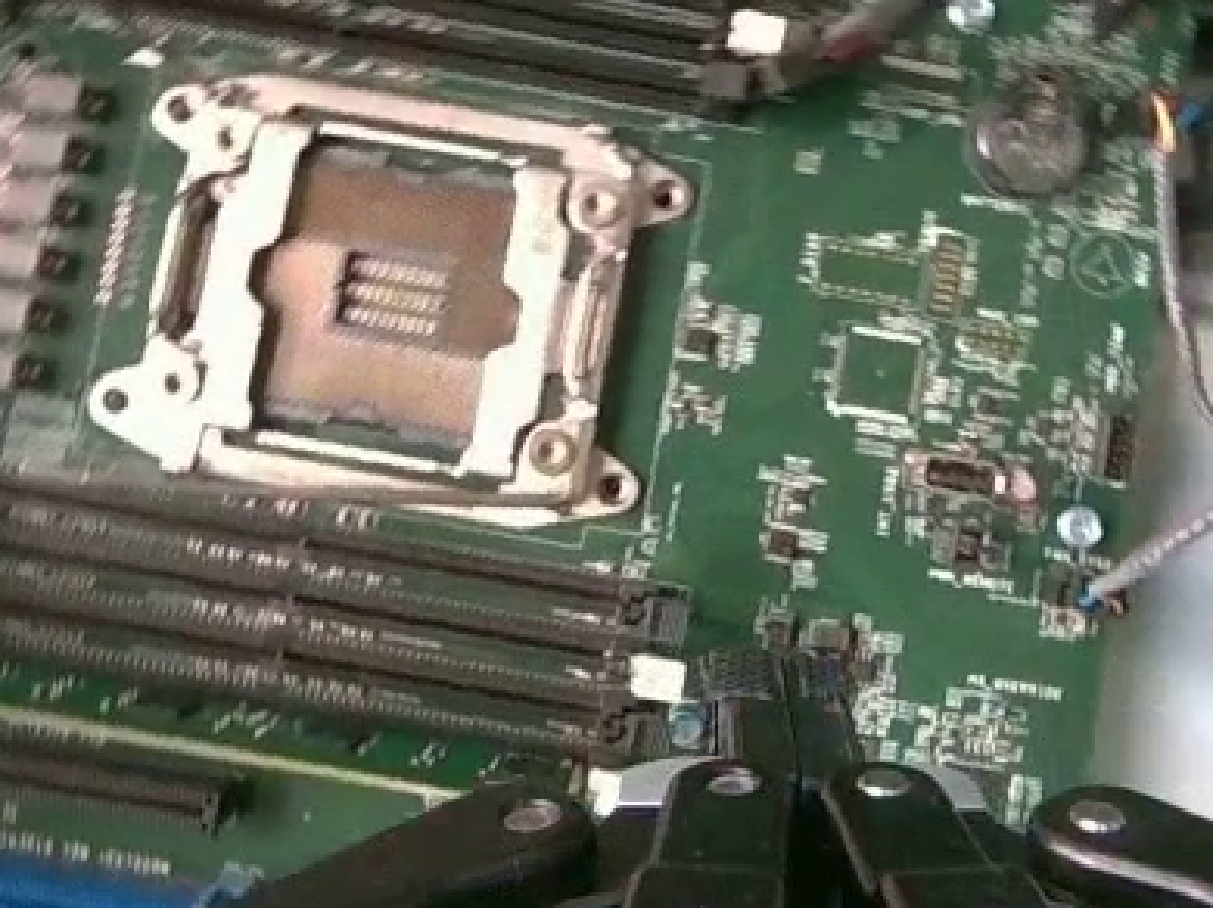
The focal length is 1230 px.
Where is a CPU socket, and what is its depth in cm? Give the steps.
Position in the image: (393, 268)
Opposite edges: (159, 263), (610, 338)
Span in pixels = √((610 - 159)² + (338 - 263)²) = 457 px
True span ≈ 8.5 cm
Depth = focal length × true span / span in pixels = 1230 × 8.5 / 457 = 22.9 cm
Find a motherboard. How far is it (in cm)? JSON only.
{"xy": [325, 331], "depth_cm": 22.8}
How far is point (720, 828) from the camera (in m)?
0.10
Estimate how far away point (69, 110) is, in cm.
22.8
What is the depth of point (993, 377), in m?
0.23
